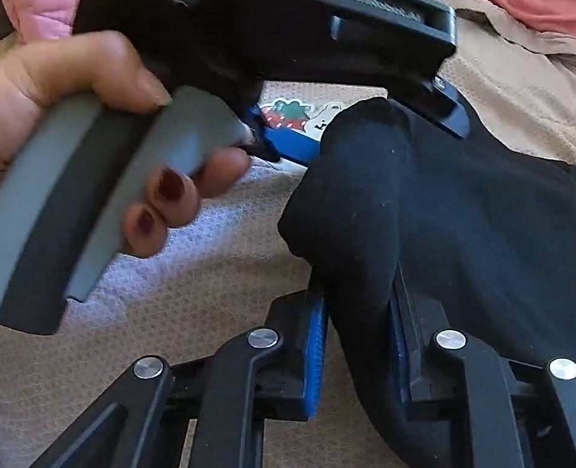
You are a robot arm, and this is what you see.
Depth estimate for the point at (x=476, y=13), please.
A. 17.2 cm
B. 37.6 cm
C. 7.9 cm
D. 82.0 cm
B.
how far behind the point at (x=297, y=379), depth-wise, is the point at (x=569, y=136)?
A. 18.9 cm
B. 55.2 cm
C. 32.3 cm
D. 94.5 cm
A.
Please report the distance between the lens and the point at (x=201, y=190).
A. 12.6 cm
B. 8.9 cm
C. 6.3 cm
A.
